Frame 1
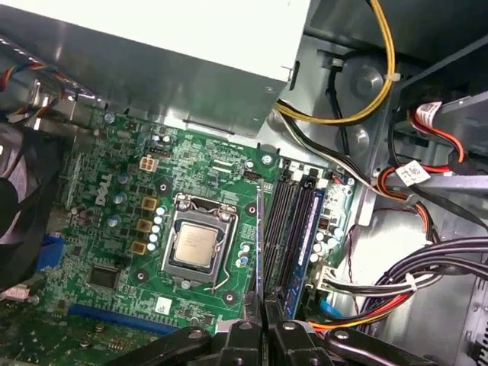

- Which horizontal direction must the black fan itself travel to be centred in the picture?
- right
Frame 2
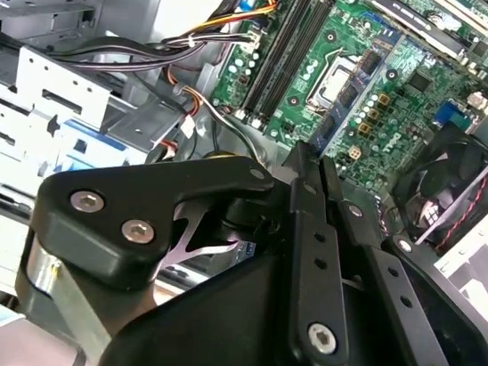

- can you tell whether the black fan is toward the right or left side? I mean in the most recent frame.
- right
